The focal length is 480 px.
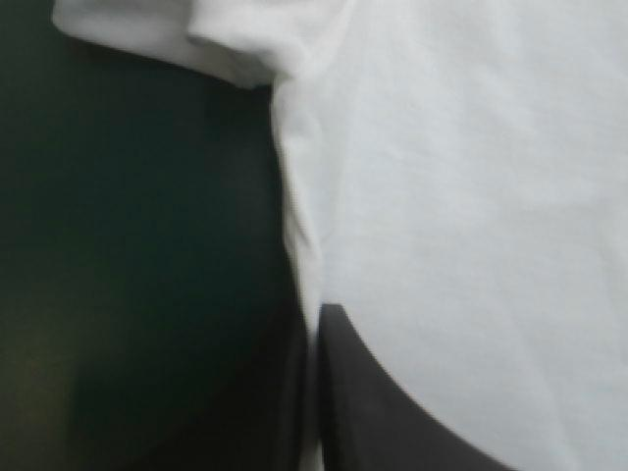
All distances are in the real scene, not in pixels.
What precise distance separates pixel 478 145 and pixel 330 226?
0.049 m

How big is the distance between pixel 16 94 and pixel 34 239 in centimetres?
3.7

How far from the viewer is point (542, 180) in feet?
0.454

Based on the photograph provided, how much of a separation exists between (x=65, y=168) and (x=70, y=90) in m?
0.020

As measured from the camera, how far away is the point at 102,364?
0.121 m

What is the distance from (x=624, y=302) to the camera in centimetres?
13.7

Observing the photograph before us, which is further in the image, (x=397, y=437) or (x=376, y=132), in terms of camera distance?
(x=376, y=132)

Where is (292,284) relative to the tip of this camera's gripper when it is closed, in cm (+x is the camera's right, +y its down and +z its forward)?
(-0.6, -1.3, 0.6)

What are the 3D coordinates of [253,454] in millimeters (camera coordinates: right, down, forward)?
(-7, 30, 61)

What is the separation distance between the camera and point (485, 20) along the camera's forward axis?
0.464 feet

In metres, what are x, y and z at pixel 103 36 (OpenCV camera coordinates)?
(-0.053, -0.045, 0.125)

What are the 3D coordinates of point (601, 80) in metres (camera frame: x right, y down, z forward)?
(0.085, -0.038, 0.143)

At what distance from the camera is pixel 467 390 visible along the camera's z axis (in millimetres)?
130

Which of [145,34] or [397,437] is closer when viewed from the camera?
[397,437]

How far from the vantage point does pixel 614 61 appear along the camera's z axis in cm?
14.4

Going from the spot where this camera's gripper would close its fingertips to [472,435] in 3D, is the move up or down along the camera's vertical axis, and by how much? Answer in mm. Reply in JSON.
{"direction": "down", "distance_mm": 28}

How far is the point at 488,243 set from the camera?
5.32 inches

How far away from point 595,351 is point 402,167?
0.241 ft

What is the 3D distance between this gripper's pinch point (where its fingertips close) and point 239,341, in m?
0.020

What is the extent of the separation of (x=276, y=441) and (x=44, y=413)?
0.082 meters

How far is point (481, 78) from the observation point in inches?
5.53

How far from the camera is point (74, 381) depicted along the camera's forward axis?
0.120 metres

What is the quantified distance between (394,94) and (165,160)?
0.216 ft

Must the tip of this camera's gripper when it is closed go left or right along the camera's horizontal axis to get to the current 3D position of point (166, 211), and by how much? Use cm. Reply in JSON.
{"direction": "left", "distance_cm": 3.9}
